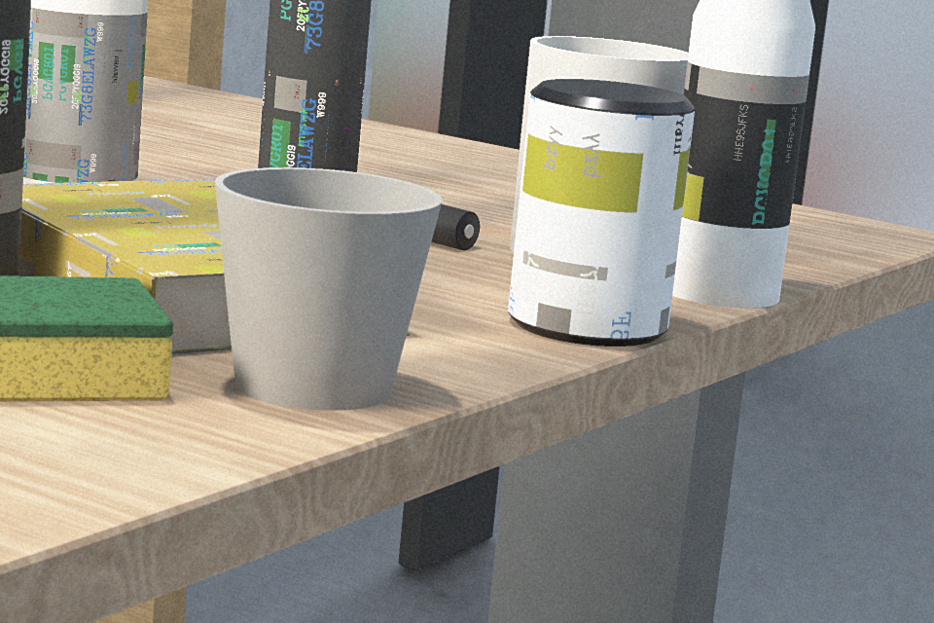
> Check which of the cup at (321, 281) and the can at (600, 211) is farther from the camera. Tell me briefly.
The can.
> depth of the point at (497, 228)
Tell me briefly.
Somewhere near 1194 mm.
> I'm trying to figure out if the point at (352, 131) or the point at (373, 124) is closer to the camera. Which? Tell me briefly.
Pretty sure it's the point at (352, 131).
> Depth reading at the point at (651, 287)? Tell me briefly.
It's roughly 954 mm from the lens.
